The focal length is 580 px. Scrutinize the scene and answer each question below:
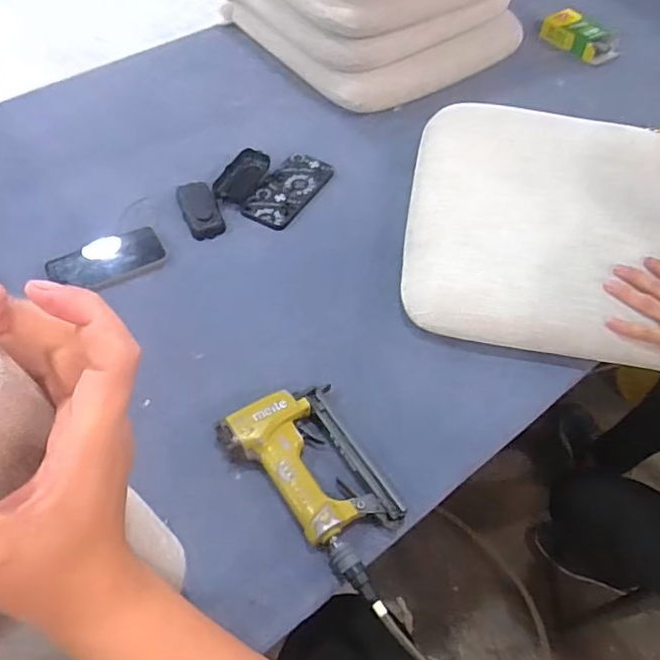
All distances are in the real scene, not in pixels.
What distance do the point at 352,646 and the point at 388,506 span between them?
0.210 meters

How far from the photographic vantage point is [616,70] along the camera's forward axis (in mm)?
1241

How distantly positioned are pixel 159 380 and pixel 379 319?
0.295 m

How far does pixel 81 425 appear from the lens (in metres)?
0.244

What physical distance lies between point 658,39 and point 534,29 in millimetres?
274

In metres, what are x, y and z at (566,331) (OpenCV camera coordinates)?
(0.298, 0.003, 0.736)

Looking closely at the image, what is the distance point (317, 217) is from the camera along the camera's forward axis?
903 mm

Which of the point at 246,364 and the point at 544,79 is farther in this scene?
the point at 544,79

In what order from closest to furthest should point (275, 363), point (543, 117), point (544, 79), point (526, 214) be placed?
point (275, 363), point (526, 214), point (543, 117), point (544, 79)

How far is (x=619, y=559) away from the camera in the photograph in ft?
3.794

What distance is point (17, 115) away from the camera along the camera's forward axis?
3.451 ft

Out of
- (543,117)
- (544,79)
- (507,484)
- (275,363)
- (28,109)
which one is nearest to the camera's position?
(275,363)

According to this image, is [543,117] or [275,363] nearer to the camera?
[275,363]

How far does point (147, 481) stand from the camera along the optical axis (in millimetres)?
632

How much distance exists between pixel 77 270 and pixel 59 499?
644 millimetres

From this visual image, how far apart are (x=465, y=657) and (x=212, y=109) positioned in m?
1.244

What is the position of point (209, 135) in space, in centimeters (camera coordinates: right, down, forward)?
(-21.3, -34.0, 103.9)

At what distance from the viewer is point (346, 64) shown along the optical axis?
3.372 feet

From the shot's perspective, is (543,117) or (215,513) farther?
(543,117)

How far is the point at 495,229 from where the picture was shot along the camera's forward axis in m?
0.794

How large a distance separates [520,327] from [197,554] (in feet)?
1.543

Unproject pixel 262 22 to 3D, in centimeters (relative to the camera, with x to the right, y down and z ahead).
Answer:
(-13.3, -60.0, 116.7)

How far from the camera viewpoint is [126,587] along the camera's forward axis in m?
0.276
